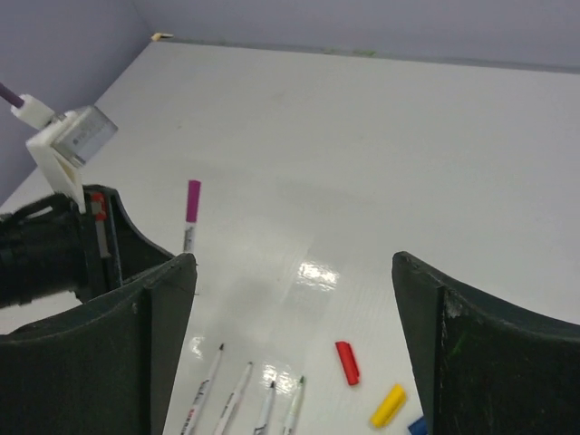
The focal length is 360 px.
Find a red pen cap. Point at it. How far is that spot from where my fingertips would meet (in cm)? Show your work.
Where the fingertips would meet: at (293, 260), depth: about 15.0 cm
Red pen cap: at (345, 351), depth: about 35.1 cm
Ahead = object depth - fingertip depth = 35.1 - 15.0 = 20.1 cm
Right of the fingertips: about 5.0 cm
Down from the fingertips: about 11.2 cm
Total distance = sqrt(ahead^2 + right^2 + down^2) = sqrt(20.1^2 + 5.0^2 + 11.2^2) = 23.5 cm
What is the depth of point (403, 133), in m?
0.487
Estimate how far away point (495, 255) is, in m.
0.376
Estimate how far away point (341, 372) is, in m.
0.349
